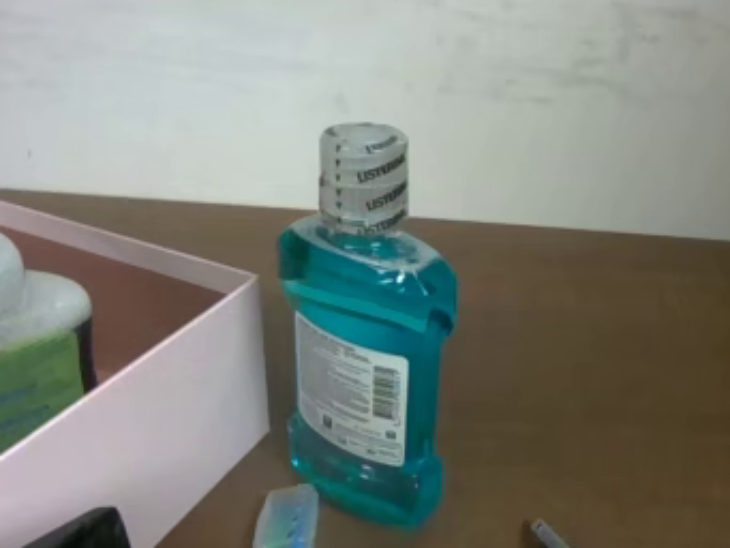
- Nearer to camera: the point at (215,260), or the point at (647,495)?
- For the point at (215,260) versus the point at (647,495), closer to the camera is the point at (647,495).
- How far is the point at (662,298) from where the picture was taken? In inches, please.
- In camera coordinates, the point at (662,298) has a depth of 20.0 inches.
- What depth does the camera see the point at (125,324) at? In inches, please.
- The point at (125,324) appears at a camera distance of 14.9 inches.
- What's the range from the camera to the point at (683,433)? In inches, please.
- The camera is separated from the point at (683,433) by 14.6 inches.
